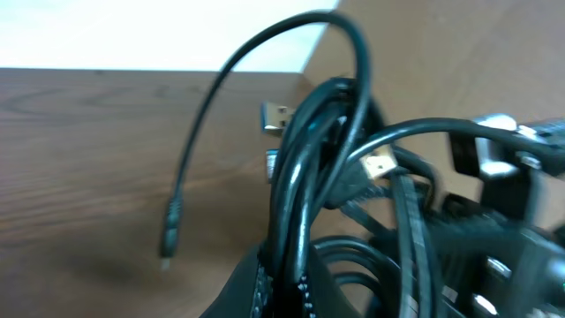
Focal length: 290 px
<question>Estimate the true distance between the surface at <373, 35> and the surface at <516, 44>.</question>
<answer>I'd say 34.4 cm.</answer>
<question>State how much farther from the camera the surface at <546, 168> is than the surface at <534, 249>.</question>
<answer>I'd say 3.3 cm.</answer>
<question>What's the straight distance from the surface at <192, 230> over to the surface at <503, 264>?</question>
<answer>About 37.2 cm.</answer>
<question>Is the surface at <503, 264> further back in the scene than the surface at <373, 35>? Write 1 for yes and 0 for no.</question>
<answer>0</answer>
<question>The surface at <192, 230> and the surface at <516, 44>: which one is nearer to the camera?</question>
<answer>The surface at <192, 230>, by the look of it.</answer>
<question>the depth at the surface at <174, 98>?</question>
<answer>Somewhere near 61.7 cm.</answer>
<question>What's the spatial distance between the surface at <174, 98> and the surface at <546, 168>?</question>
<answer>Approximately 61.3 cm.</answer>
